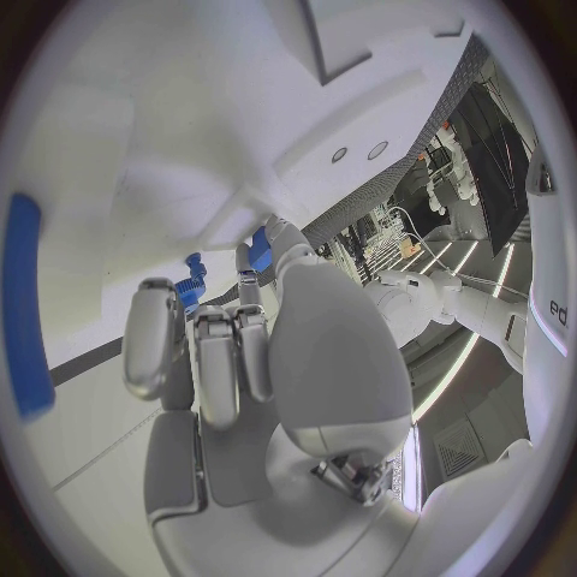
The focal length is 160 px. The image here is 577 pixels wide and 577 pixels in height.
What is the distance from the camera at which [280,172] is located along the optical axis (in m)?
0.09

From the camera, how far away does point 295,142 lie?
7.7cm

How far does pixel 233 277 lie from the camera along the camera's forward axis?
0.27 metres

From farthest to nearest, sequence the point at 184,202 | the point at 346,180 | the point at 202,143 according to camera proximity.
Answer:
the point at 346,180 > the point at 184,202 > the point at 202,143

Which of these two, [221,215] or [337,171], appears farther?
[337,171]

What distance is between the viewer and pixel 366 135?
0.09m

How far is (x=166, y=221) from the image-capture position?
0.238ft

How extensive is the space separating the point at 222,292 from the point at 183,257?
21.6cm

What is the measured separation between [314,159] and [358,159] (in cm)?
5.9

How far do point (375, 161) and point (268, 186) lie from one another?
0.412ft

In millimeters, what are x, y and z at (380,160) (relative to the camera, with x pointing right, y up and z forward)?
(108, 115, 140)

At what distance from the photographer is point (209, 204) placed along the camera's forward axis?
0.09 metres

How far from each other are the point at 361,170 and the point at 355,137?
6.9 cm

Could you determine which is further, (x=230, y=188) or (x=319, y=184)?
(x=319, y=184)

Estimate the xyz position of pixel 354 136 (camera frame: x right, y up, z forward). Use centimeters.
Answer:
(4.7, 8.1, 8.3)

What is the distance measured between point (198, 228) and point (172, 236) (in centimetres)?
1.9

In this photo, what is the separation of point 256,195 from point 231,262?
110 mm

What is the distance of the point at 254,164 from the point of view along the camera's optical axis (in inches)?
3.07

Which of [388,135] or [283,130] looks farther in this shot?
[388,135]

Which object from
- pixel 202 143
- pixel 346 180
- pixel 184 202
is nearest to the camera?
pixel 202 143

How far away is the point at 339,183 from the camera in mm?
148

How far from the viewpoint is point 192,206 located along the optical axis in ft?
0.25

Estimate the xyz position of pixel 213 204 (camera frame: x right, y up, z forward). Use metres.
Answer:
(-0.042, 0.041, 0.088)
